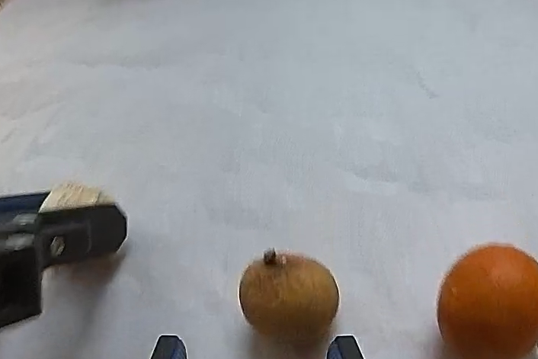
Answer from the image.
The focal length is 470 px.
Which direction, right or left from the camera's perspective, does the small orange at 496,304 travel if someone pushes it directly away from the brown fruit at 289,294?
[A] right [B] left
A
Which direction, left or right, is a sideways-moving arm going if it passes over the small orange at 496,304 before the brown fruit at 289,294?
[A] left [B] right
A
